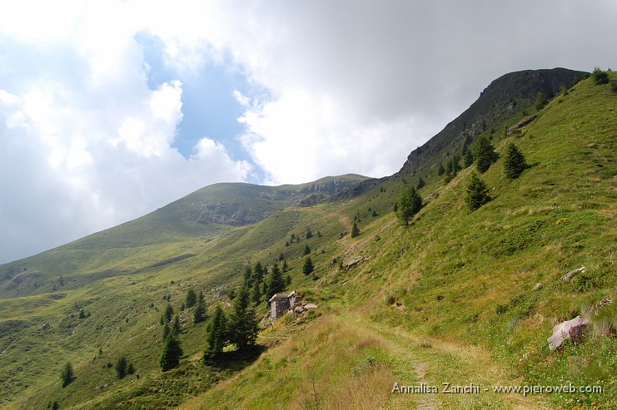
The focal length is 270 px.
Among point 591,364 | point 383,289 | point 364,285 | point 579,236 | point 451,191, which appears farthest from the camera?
point 451,191

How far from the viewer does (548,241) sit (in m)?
21.2

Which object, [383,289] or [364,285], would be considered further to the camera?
[364,285]

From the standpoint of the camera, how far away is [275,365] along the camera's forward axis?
24359 millimetres

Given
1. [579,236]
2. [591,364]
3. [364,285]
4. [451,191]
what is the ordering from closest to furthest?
[591,364]
[579,236]
[364,285]
[451,191]

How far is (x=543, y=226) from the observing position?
76.7 feet

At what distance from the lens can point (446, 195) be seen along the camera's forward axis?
55.5 metres

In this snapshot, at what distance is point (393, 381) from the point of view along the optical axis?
11445mm

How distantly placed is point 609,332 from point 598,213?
1907 cm

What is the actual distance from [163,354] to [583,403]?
213ft

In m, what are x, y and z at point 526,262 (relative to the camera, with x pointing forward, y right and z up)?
(20.14, 16.24, -4.32)

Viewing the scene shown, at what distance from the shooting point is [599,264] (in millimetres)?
14164

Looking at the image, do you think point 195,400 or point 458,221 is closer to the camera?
point 195,400

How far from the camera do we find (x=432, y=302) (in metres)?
23.5

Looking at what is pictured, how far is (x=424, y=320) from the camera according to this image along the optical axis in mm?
22016

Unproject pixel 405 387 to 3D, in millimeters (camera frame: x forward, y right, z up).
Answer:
(10711, 3848, -7247)

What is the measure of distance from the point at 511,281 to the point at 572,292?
573 centimetres

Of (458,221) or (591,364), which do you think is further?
(458,221)

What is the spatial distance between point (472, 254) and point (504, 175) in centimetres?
2304

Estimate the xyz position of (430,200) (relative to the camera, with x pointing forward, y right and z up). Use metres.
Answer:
(63.53, 28.79, 1.05)

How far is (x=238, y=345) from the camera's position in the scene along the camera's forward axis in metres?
38.1

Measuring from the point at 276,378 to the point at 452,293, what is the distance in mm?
15873

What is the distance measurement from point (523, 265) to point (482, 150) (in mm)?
42719
